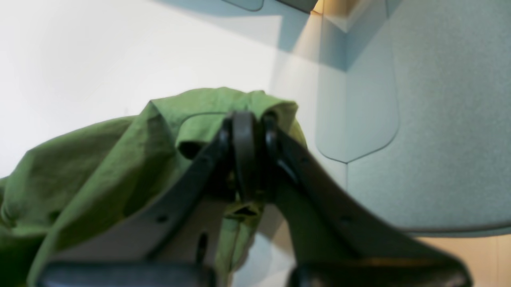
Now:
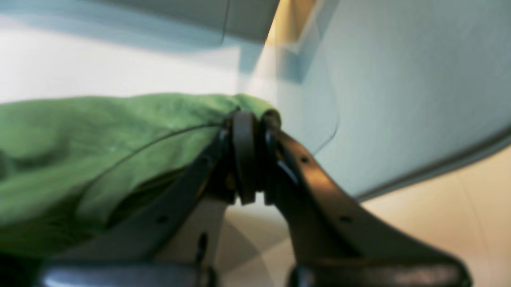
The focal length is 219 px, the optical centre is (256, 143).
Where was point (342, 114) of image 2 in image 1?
[404, 120]
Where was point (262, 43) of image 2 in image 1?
[307, 12]
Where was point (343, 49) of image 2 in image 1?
[418, 37]
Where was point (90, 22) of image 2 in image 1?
out of view
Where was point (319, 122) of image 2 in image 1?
[366, 121]
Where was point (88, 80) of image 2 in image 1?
[104, 39]
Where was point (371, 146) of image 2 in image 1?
[444, 172]
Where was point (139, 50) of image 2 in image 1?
[165, 6]
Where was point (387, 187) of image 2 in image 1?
[459, 228]
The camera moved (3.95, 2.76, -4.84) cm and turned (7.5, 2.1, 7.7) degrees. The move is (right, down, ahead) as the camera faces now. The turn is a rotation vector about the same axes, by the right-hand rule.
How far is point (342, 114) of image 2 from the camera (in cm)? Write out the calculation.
In image 1: (404, 120)
Lens distortion: small
Corrected for the turn = (404, 120) rotated by (-7.5, -2.1, -7.7) degrees = (389, 130)
Parallax in x = 389 - 342 = 47 px
Pixels from centre = 389 - 256 = 133 px
Depth = (focal length * move right - pixels from centre * move ahead) / parallax = (219 * 3.95 - 133 * (-4.84)) / 47 = (865.05 - (-643.72)) / 47 = 1508.77 / 47 = 32.1 cm
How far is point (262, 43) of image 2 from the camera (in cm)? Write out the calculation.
In image 1: (307, 12)
Lens distortion: small
Corrected for the turn = (307, 12) rotated by (-7.5, -2.1, -7.7) degrees = (281, 44)
Parallax in x = 281 - 262 = 19 px
Pixels from centre = 281 - 256 = 25 px
Depth = (focal length * move right - pixels from centre * move ahead) / parallax = (219 * 3.95 - 25 * (-4.84)) / 19 = (865.05 - (-121)) / 19 = 986.05 / 19 = 51.9 cm
